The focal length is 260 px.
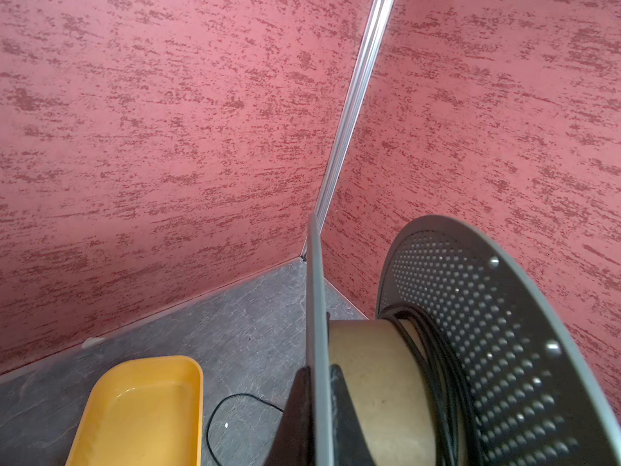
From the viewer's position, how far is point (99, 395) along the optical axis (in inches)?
17.42

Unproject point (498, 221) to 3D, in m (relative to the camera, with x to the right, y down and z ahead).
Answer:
(0.411, -0.024, 0.565)

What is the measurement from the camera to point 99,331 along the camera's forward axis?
57.7cm

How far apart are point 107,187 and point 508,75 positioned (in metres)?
0.755

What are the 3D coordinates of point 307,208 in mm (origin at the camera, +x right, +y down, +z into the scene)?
(-7, -75, 875)

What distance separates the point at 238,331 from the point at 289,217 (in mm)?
335

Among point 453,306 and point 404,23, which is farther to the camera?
point 404,23

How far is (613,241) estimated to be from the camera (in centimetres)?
45.1

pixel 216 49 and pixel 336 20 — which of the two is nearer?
pixel 216 49

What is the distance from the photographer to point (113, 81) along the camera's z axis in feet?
1.219

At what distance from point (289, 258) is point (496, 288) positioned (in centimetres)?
88.1

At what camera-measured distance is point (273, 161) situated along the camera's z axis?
0.657m

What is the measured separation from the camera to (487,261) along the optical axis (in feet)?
0.315

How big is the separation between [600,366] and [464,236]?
2.210ft

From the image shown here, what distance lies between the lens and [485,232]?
585 millimetres

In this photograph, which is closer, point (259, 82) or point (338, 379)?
point (338, 379)

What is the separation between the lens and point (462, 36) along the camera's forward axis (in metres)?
0.544
